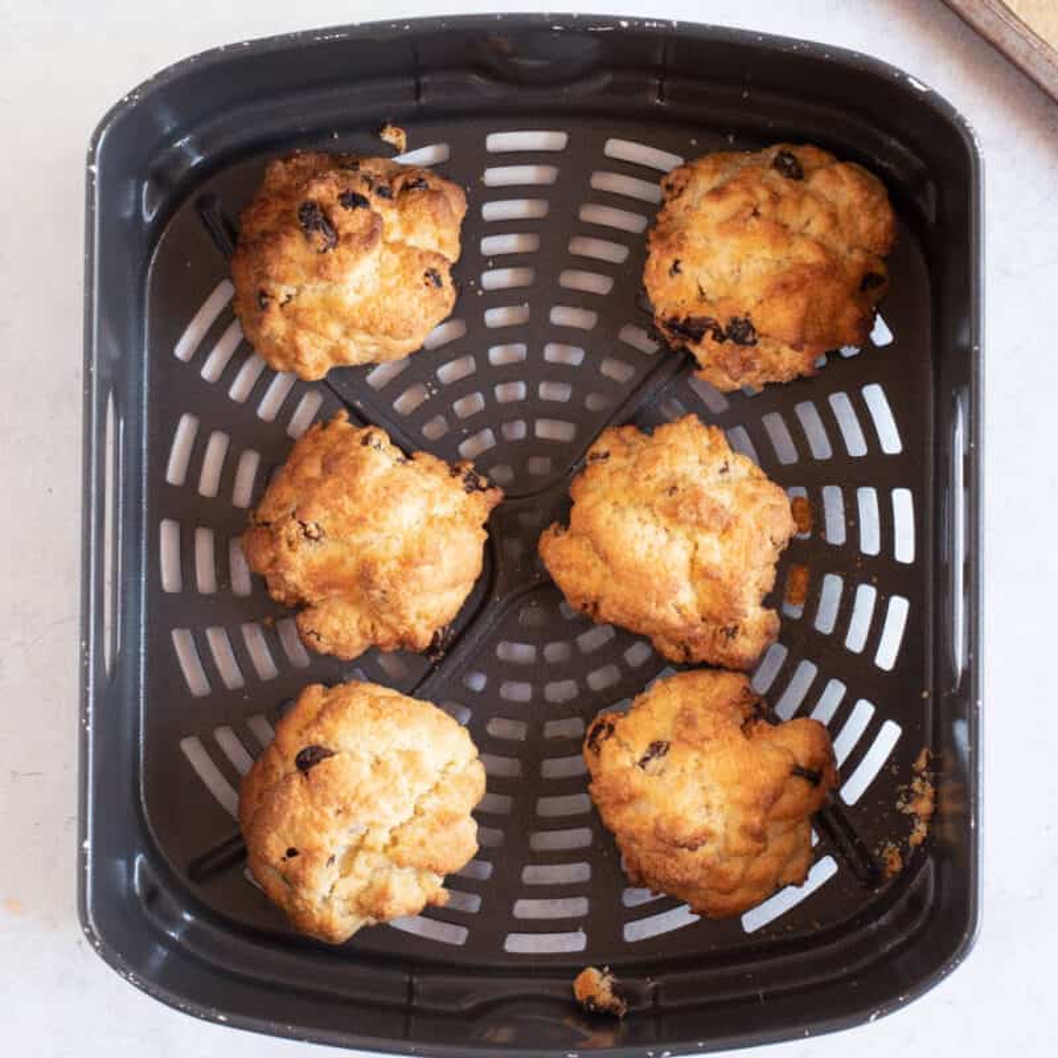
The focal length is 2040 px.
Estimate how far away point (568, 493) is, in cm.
55.6
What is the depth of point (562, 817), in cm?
55.9
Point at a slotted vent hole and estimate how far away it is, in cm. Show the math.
Position in the image: (203, 320)
Edges: (177, 359), (229, 281)
Apparent span = sqrt((229 - 177)**2 + (359 - 281)**2) = 94 px
Real span ~ 2.5 cm
Distance from the camera = focal length * real span / apparent span = 2040 * 2.5 / 94 = 54.3 cm
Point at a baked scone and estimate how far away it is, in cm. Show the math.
Position in the image: (359, 807)
Edges: (290, 918), (427, 704)
Apparent span = sqrt((427 - 290)**2 + (918 - 704)**2) = 254 px
Real span ~ 6.6 cm
Distance from the camera = focal length * real span / apparent span = 2040 * 6.6 / 254 = 53.0 cm
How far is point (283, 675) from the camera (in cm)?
55.6
